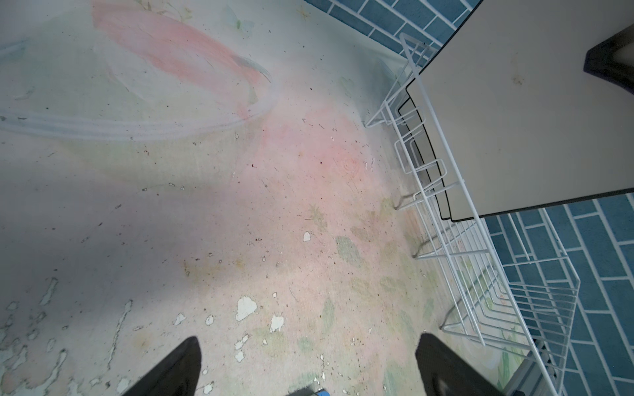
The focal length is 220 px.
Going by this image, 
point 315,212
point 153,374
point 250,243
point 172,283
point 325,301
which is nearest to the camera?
point 153,374

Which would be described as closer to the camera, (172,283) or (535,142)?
(172,283)

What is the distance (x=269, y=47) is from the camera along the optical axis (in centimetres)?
32.3

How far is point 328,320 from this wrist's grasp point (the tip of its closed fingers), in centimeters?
17.3

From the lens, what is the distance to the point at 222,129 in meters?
0.25

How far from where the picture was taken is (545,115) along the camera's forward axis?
0.777ft

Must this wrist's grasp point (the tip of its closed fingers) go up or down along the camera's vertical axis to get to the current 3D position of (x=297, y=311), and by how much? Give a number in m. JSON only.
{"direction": "down", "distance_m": 0.044}

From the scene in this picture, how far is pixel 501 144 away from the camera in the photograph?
0.28 meters

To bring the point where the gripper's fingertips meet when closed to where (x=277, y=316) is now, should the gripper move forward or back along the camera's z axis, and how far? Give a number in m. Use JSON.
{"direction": "forward", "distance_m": 0.132}

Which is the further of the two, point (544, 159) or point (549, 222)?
point (549, 222)

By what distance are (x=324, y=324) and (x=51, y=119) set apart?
0.30 meters

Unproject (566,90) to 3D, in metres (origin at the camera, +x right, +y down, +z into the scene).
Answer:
(0.254, -0.116, 0.219)

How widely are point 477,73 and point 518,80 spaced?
46 mm

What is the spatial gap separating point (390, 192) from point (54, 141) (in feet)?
1.31

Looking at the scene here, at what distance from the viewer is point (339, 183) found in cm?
32.3

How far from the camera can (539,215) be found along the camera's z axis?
0.52 meters

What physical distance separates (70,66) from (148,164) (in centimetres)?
9.7

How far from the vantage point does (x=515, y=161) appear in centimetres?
27.0

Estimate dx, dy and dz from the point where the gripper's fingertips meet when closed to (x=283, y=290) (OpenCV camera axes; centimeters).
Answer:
(-2.5, 2.3, 14.2)

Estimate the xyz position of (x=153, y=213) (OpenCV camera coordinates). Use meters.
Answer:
(-0.135, -0.003, 0.193)

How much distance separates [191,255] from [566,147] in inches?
15.22

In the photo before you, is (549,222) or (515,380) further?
(549,222)

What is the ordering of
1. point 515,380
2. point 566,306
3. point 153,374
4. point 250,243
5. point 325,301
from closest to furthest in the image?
1. point 153,374
2. point 250,243
3. point 325,301
4. point 515,380
5. point 566,306

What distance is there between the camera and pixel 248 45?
0.30 m

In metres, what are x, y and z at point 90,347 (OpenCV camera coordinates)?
(-0.151, 0.084, 0.153)

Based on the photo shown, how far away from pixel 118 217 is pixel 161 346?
10.2 cm

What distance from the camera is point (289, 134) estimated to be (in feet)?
0.98
